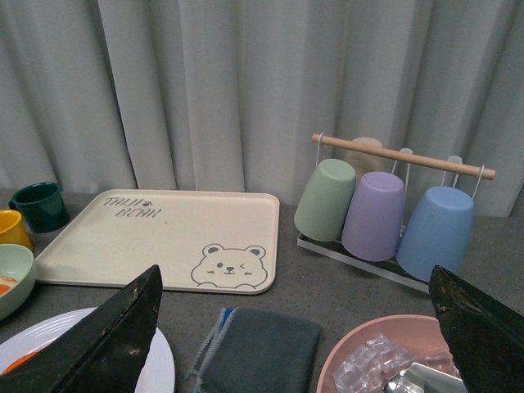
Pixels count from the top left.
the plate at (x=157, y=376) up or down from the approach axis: down
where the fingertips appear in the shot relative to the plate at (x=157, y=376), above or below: above
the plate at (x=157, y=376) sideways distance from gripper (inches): left by 4.8
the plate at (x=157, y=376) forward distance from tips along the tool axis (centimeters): 13.0
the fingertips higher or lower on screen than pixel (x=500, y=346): higher
